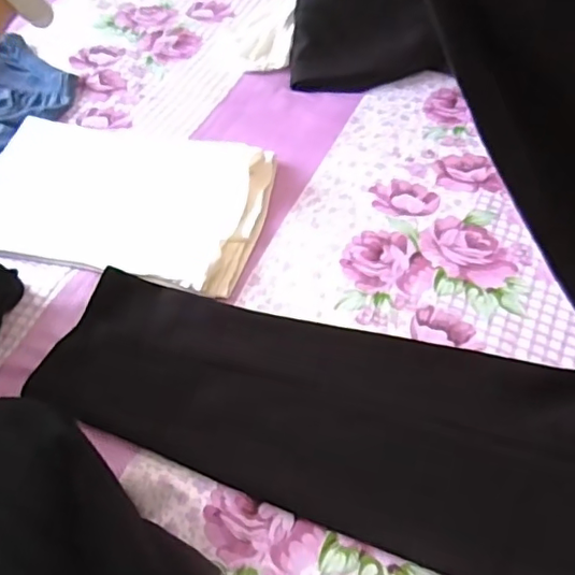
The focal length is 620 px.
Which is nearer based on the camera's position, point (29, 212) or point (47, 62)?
point (29, 212)

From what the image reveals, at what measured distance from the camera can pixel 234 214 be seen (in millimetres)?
723

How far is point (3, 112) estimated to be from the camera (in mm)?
855

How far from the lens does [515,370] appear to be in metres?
0.611

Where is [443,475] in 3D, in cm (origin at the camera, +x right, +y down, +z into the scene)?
(13.4, 16.2, 52.8)

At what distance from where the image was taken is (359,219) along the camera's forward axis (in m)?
0.736

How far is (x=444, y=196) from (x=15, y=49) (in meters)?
0.699

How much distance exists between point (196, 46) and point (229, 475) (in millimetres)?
695

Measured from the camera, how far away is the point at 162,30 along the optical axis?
39.50 inches

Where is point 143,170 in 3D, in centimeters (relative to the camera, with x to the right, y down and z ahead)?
(-18.7, -15.1, 80.2)

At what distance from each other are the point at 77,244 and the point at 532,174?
531 mm

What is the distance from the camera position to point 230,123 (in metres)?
0.856

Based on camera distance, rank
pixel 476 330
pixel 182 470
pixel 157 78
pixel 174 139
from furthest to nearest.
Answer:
pixel 157 78 → pixel 174 139 → pixel 476 330 → pixel 182 470

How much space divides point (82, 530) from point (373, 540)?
9.36 inches

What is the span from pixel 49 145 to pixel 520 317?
628 millimetres

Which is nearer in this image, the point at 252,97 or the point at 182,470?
the point at 182,470

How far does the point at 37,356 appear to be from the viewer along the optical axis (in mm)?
604

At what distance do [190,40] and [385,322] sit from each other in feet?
1.977

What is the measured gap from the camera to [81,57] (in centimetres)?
96.3

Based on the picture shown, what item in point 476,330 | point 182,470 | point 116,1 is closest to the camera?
point 182,470

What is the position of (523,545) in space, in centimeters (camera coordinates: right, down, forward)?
(19.1, 20.9, 49.8)

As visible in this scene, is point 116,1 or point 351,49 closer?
point 351,49

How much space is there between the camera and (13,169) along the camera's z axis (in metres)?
0.795
